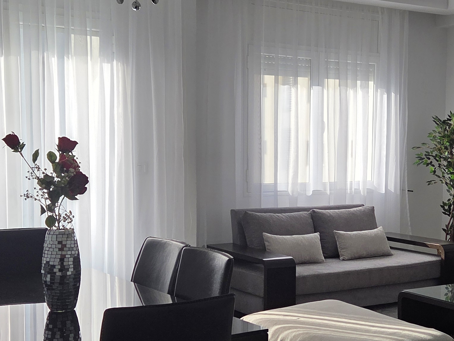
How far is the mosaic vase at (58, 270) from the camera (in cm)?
285.1
